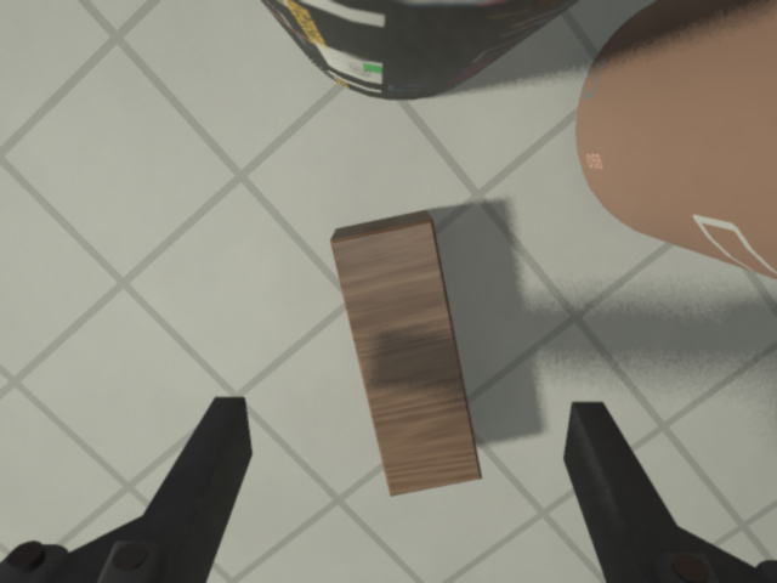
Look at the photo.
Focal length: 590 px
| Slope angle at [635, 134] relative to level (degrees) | 90 degrees |
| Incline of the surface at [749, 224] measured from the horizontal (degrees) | 90 degrees |
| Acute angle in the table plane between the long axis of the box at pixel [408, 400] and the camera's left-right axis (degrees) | 78 degrees |
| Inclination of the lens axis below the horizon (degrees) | 76 degrees |
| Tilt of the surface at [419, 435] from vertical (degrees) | 90 degrees |
